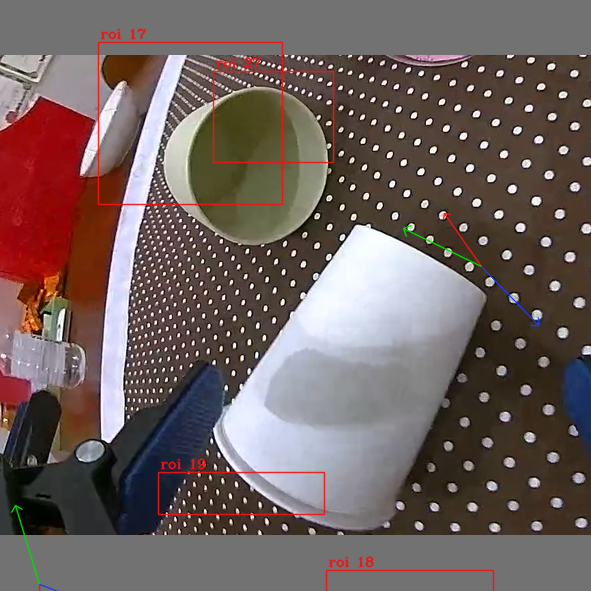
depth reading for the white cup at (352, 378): 4.7 inches
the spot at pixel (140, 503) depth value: 3.0 inches
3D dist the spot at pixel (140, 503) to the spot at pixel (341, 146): 7.9 inches
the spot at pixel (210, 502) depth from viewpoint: 10.0 inches
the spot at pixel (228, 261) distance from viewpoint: 11.2 inches
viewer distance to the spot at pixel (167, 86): 21.2 inches
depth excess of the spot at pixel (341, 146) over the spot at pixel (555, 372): 4.1 inches
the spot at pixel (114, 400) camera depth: 16.4 inches
